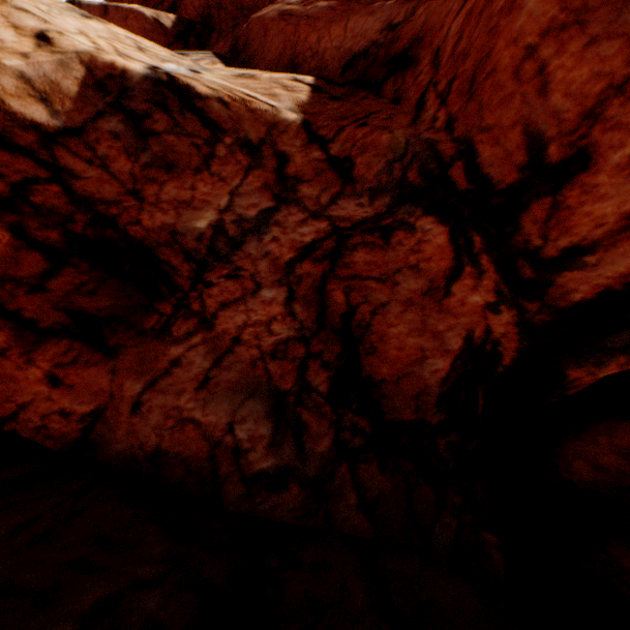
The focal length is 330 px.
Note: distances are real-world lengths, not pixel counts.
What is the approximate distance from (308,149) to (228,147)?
1.25 meters

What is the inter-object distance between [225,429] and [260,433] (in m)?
0.47

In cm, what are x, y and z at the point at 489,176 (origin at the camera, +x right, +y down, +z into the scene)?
(238, -189, 447)

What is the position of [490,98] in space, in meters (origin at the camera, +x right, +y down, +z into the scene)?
(2.27, -2.78, 4.21)

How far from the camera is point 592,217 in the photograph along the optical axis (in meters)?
3.85

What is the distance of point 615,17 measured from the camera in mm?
3419

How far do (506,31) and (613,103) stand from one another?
1.59m

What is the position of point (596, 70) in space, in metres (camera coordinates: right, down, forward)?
(3.00, -2.61, 3.48)

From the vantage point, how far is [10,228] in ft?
13.4

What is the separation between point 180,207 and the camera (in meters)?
4.72

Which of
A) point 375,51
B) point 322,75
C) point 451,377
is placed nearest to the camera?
point 451,377

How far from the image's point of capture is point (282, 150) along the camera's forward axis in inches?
204

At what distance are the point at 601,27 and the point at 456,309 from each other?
339cm

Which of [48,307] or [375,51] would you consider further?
[375,51]

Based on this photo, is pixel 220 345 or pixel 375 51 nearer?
pixel 220 345

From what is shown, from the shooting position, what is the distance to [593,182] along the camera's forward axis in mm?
3733

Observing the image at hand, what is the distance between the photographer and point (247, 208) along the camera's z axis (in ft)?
16.1

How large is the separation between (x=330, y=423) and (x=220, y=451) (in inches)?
59.5

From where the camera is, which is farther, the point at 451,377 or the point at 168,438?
the point at 451,377

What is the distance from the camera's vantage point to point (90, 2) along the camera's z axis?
12.9 meters

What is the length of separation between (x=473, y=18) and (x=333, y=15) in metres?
5.57

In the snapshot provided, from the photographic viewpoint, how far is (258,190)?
498 centimetres

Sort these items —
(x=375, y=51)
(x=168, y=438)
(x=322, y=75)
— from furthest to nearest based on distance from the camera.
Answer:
(x=322, y=75)
(x=375, y=51)
(x=168, y=438)
